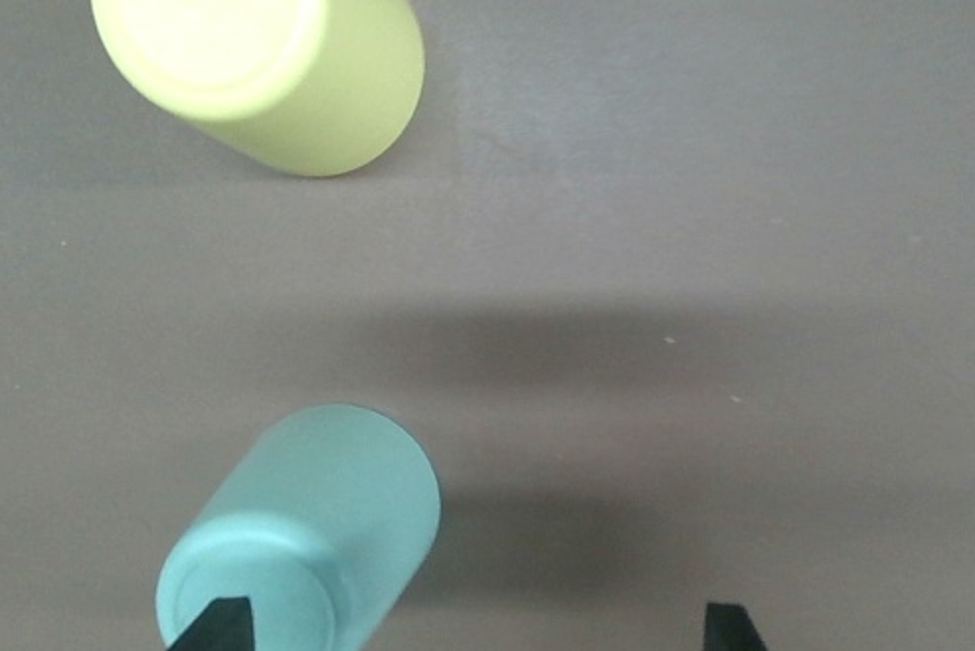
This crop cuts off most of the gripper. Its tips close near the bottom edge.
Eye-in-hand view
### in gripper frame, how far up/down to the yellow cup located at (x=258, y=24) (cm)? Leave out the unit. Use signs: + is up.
13.1

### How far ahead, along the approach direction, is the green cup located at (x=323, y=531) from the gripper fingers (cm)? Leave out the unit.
4.0

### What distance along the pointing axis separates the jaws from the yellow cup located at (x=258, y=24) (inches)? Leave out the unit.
1.1

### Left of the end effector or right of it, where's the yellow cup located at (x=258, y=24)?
left

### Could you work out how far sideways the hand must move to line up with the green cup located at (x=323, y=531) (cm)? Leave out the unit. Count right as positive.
-4.5

